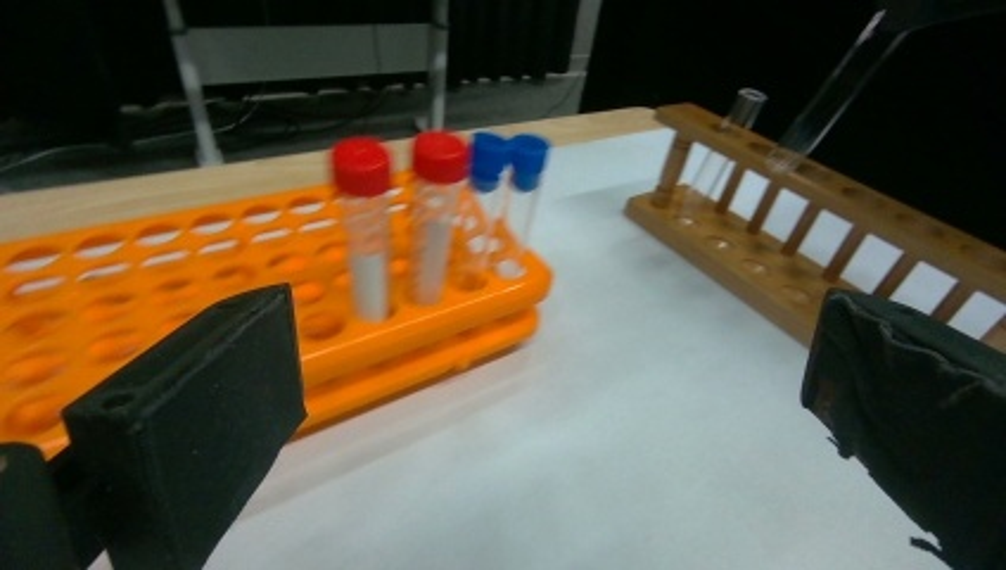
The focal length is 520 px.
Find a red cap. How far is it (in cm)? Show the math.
Pixel: (361, 162)
Edge pixels: (333, 167), (387, 167)
Apparent size = 387 − 333 = 54 px
True size ≈ 1.7 cm
Distance from the camera = focal length × true size ÷ apparent size = 520 × 1.7 ÷ 54 = 16.4 cm
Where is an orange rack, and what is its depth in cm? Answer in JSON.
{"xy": [103, 286], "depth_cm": 20.7}
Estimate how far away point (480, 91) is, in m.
2.335
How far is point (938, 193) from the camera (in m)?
0.843
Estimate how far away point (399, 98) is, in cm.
214.4
